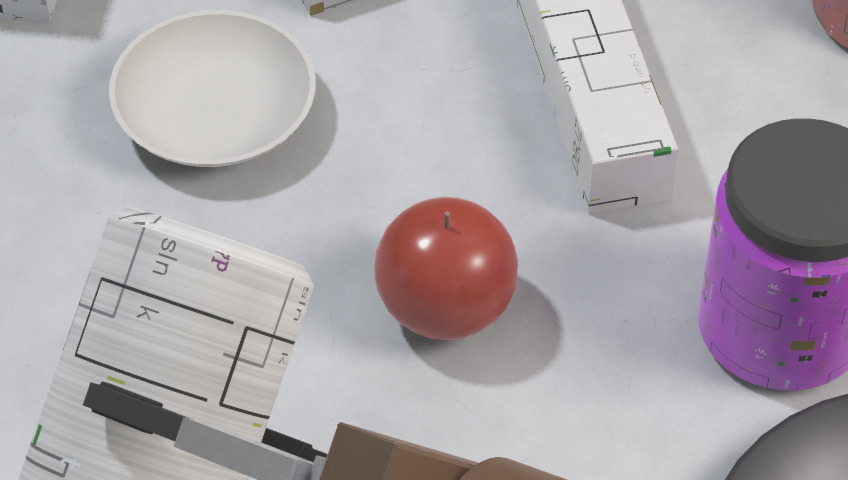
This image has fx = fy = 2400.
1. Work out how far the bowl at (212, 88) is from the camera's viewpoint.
1.26 metres
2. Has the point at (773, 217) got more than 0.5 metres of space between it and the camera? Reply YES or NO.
YES
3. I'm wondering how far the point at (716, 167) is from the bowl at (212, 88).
0.27 metres
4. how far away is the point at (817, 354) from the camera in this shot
1.11 metres
